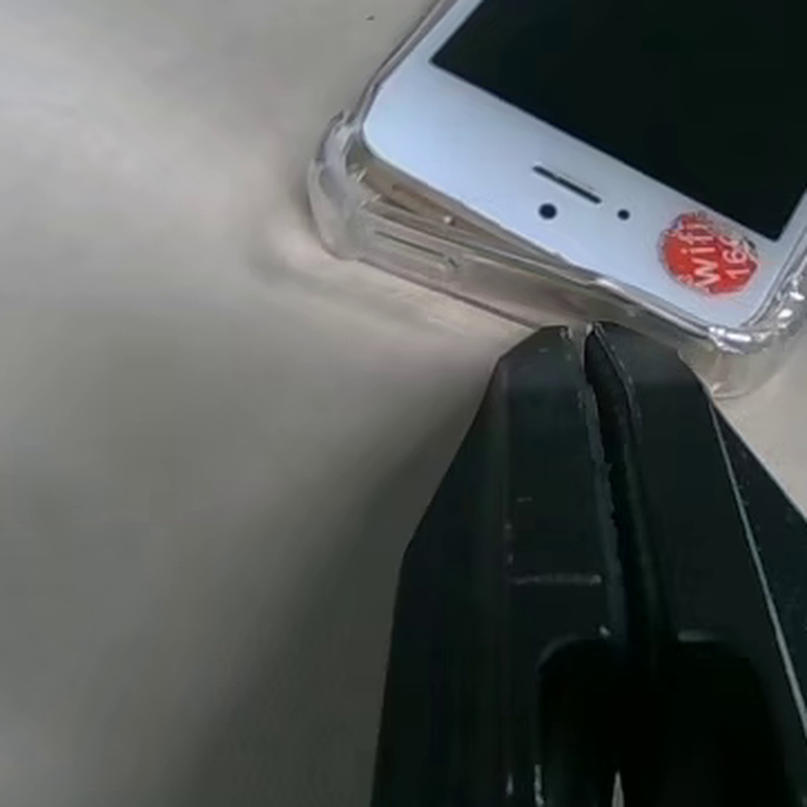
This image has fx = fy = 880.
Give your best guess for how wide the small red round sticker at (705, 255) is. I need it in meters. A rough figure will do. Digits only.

0.01

